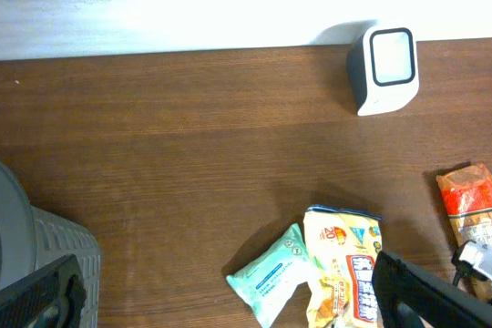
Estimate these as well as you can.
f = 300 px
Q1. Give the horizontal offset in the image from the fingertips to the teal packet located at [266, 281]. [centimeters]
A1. About 5.1 cm right.

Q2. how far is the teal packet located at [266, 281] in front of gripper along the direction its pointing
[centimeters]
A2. I'd say 22.8 cm.

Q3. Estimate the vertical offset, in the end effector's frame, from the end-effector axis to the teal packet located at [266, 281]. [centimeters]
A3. It's 25.6 cm down in the gripper's frame.

